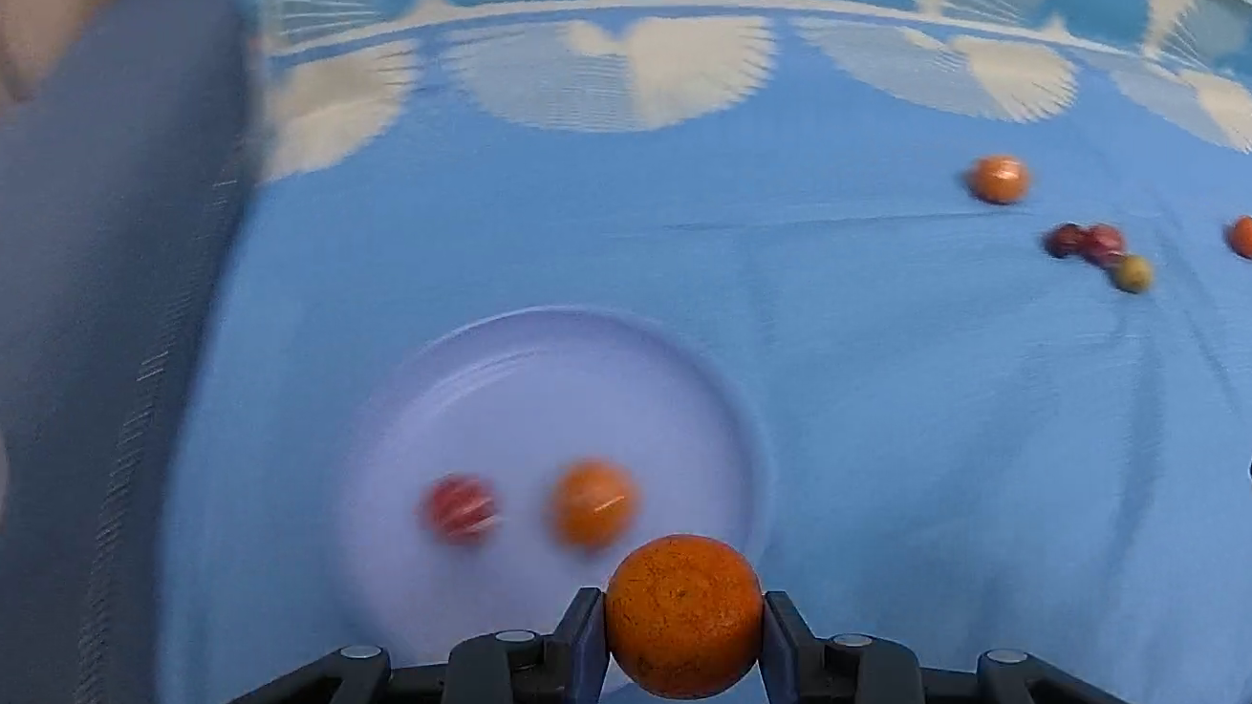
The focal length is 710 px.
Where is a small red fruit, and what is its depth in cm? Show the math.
Location: (461, 505)
Opposite edges: (460, 475), (460, 544)
Apparent span = 544 − 475 = 69 px
True span ≈ 3.1 cm
Distance = focal length × true span / apparent span = 710 × 3.1 / 69 = 31.9 cm
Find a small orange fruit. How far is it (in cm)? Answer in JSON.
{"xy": [684, 600], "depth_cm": 13.7}
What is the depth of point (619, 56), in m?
0.525
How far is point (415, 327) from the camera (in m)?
0.389
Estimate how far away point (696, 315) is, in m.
0.399
